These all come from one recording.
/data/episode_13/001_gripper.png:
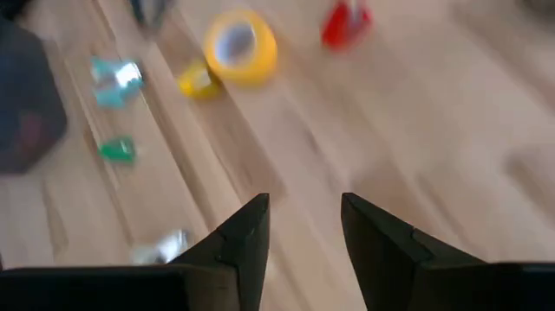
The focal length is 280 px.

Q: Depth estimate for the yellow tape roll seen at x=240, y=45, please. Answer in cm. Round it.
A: 27 centimeters from the camera.
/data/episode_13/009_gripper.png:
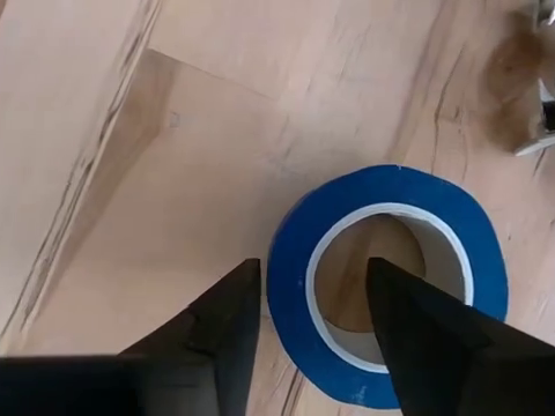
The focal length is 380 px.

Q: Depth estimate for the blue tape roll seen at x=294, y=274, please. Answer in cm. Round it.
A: The camera is 9 centimeters from the blue tape roll seen at x=294, y=274.
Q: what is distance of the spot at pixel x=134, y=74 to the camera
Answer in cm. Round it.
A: Approximately 11 centimeters.
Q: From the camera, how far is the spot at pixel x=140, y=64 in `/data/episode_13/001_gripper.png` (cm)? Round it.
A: 32 centimeters or so.
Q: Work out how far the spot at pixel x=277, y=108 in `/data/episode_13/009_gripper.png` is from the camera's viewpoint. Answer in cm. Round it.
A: 11 centimeters.
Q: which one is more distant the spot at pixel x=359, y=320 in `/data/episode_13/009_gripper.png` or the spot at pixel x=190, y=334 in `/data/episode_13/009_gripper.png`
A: Looks like the spot at pixel x=359, y=320 in `/data/episode_13/009_gripper.png`.
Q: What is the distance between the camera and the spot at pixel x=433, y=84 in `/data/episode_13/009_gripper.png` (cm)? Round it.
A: The spot at pixel x=433, y=84 in `/data/episode_13/009_gripper.png` sits about 11 centimeters away.
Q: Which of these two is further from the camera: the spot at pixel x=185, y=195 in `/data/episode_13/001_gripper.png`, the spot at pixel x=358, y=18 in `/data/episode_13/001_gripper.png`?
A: The spot at pixel x=185, y=195 in `/data/episode_13/001_gripper.png` is further.
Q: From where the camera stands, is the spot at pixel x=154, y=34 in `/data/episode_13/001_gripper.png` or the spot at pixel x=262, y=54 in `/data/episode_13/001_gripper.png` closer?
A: That would be the spot at pixel x=262, y=54 in `/data/episode_13/001_gripper.png`.
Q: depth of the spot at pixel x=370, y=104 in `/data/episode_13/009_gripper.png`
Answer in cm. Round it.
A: The camera is 11 centimeters from the spot at pixel x=370, y=104 in `/data/episode_13/009_gripper.png`.
